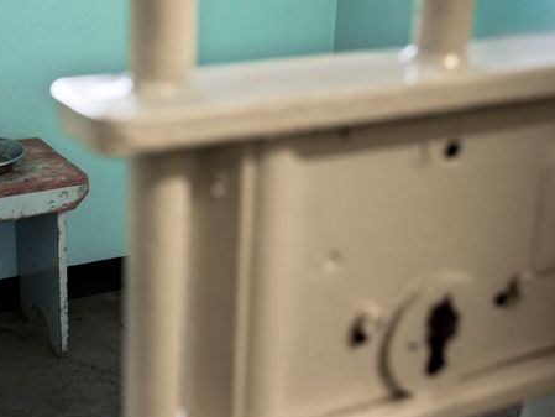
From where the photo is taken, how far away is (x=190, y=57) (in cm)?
45

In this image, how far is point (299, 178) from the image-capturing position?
1.53 feet

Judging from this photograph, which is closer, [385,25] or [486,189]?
[486,189]

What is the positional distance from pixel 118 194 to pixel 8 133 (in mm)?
409

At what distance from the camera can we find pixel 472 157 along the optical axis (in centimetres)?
53

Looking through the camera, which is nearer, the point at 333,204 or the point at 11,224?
the point at 333,204

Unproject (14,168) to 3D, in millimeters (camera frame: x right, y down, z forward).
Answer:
(-701, -105, 2551)

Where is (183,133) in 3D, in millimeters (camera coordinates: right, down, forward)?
(-40, -32, 415)

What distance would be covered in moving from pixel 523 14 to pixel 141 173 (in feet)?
7.42

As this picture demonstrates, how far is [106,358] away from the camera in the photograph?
2689 mm

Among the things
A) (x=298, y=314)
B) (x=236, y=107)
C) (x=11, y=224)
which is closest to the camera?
(x=236, y=107)

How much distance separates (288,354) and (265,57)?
2.63 m

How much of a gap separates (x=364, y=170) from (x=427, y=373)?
0.14 m

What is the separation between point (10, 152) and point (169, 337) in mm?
2259

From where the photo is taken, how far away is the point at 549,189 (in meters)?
0.58

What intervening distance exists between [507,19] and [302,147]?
2252mm

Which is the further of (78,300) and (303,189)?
(78,300)

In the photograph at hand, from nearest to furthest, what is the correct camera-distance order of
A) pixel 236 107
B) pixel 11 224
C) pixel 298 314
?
1. pixel 236 107
2. pixel 298 314
3. pixel 11 224

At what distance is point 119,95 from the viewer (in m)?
0.43

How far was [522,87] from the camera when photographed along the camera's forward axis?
511 mm

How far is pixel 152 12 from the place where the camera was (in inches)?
16.8

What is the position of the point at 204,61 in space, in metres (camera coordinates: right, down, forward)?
(-0.23, -0.46, 3.06)

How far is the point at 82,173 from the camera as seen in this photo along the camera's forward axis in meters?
2.54
